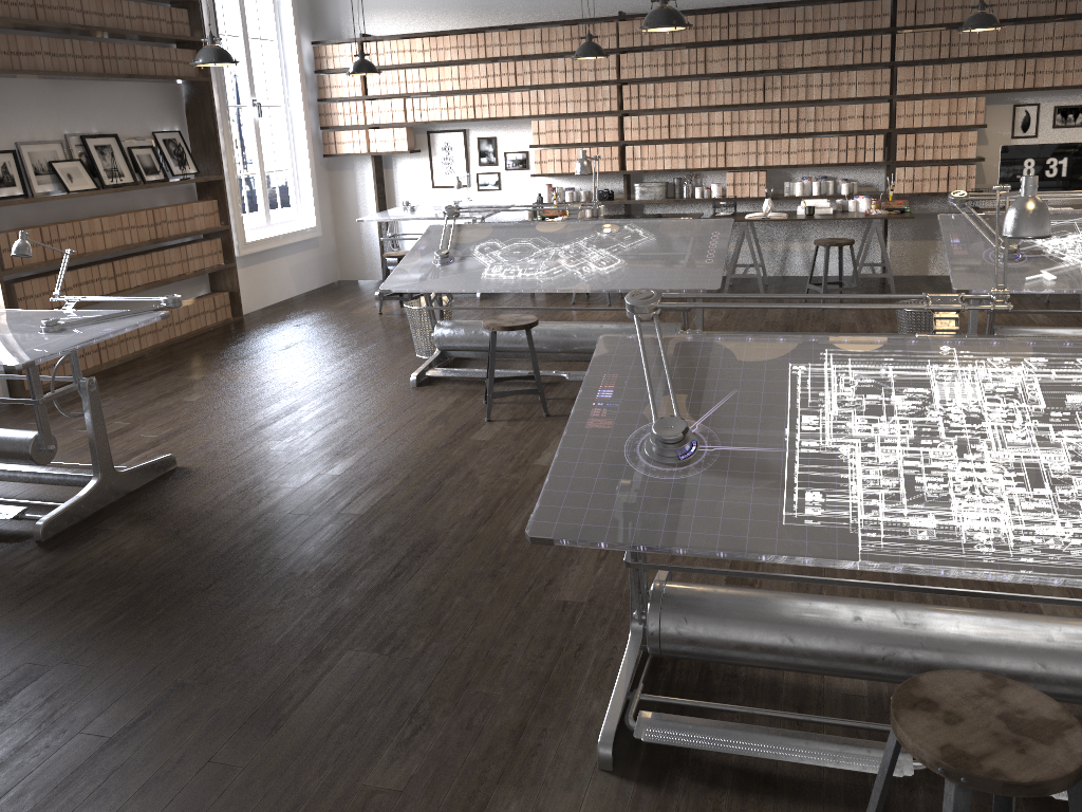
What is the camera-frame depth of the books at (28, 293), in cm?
625.8
